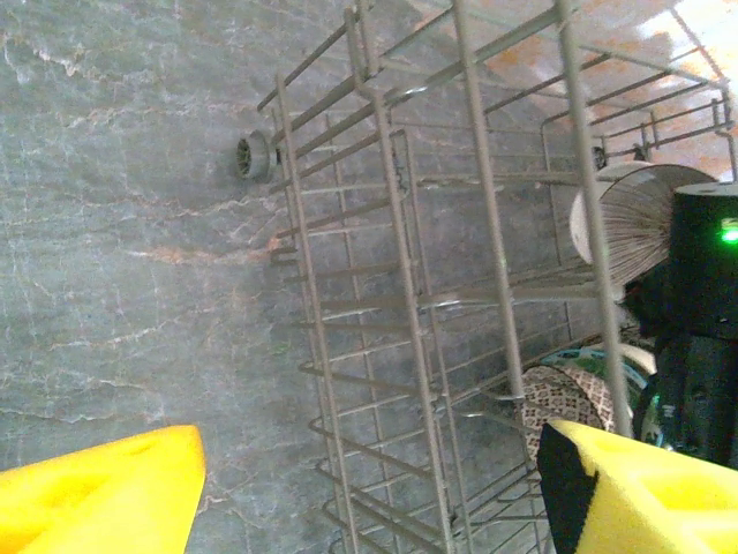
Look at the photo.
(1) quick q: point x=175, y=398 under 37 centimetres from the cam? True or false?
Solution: true
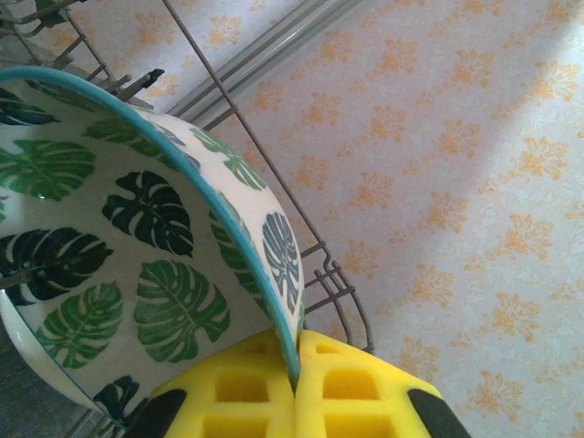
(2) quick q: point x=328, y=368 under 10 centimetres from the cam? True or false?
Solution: true
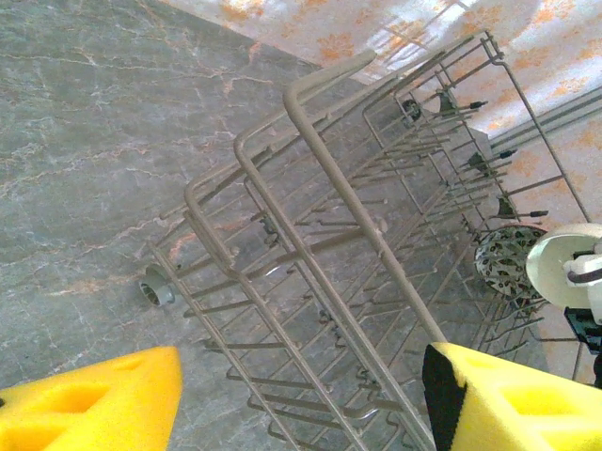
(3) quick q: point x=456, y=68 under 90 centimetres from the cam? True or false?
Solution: true
